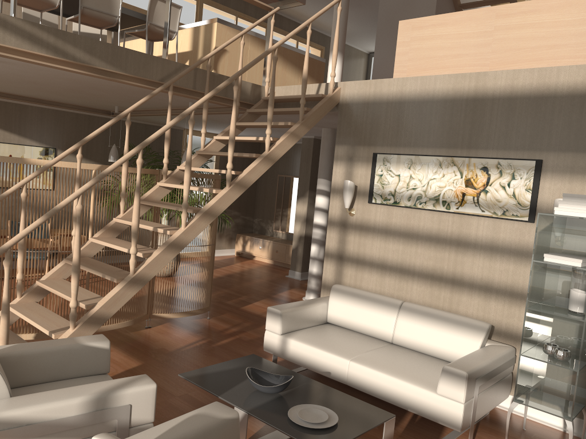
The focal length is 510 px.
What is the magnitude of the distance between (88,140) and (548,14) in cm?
388

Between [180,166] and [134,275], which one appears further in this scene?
[180,166]

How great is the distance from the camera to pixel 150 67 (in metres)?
4.74

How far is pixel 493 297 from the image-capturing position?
163 inches

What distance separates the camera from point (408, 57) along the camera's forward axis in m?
4.88

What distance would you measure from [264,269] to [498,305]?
5505 mm

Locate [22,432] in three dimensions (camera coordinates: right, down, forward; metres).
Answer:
(-1.17, 0.92, 2.19)

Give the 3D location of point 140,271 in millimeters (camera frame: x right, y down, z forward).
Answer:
(-1111, 381, 3697)

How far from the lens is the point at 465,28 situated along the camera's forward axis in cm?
451

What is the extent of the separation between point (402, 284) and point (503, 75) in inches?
78.4

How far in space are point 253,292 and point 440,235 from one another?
11.5 feet

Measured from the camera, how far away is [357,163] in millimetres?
5034

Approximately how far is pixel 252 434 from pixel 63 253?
510 centimetres

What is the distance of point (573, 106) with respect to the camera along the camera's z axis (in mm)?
3755

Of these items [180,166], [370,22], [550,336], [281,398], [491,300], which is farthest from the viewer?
[370,22]

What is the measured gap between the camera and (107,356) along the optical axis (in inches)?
123

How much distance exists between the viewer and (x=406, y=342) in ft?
13.5

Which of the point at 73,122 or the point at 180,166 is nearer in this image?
the point at 180,166

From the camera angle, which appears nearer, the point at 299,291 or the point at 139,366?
the point at 139,366

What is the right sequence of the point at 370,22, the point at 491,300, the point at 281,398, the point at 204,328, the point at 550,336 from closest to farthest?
the point at 281,398 < the point at 550,336 < the point at 491,300 < the point at 204,328 < the point at 370,22

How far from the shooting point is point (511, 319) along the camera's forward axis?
4047 mm

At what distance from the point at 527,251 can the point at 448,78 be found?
1.61 metres

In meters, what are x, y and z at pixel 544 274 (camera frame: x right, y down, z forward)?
(1.78, 0.39, 3.58)
